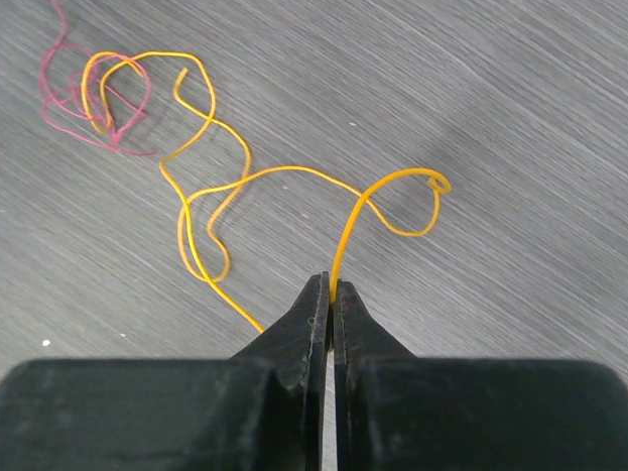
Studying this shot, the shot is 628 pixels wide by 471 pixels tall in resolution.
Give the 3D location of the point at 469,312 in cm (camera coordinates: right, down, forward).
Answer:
(9.8, 4.8, 27.0)

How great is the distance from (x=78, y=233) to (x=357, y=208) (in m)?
0.191

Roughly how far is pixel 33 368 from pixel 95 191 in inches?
11.63

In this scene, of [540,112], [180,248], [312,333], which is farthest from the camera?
[180,248]

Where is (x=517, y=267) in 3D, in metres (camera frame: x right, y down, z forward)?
(0.126, 0.020, 0.263)

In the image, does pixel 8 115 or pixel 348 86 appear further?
pixel 8 115

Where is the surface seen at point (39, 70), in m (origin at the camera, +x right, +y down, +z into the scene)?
(-0.182, -0.110, 0.299)

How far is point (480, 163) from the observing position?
0.261 metres

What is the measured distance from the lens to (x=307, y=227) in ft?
0.920

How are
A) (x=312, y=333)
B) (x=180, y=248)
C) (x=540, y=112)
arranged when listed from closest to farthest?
(x=312, y=333) < (x=540, y=112) < (x=180, y=248)

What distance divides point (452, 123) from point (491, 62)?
0.042 m

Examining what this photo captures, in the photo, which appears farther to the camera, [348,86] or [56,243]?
[56,243]

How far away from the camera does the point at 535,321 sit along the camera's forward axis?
0.264m

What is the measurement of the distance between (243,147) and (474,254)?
161 mm

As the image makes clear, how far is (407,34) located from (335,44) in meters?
0.044

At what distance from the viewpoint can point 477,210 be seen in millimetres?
263

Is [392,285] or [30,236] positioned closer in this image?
[392,285]

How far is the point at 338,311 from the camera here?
110 mm

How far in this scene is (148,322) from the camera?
303 mm

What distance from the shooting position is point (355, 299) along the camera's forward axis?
0.399ft

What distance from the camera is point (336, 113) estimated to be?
27.1 centimetres

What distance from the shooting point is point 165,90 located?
0.287 metres

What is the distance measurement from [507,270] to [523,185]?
5.3 centimetres
